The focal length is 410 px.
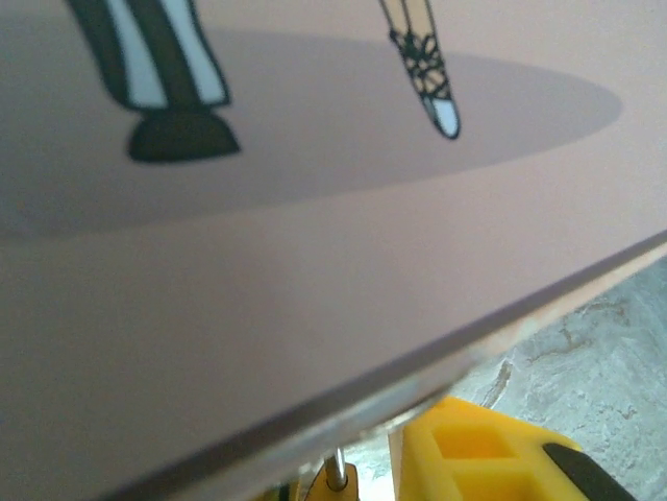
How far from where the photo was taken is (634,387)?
19.7 cm

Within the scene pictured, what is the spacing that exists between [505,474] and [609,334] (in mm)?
176

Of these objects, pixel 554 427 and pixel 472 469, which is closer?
pixel 472 469

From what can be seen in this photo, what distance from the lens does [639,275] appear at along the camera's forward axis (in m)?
0.224

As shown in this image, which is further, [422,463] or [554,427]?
[554,427]

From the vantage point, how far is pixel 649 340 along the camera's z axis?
0.702ft

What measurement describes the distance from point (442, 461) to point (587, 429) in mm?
152

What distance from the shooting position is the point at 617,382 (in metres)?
0.191

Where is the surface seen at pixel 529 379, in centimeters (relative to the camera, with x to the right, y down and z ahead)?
(7.6, 5.1, 16.0)

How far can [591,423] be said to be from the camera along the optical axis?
0.571ft

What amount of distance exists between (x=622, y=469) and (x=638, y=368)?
51 millimetres

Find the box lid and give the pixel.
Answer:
(314, 262)

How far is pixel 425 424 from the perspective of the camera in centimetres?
6.9

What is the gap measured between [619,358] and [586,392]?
0.117 feet

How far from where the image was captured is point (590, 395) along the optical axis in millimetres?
178

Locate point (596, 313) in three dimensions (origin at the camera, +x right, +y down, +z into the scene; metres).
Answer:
(0.124, 0.030, 0.195)

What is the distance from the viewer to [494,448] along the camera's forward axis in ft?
0.215
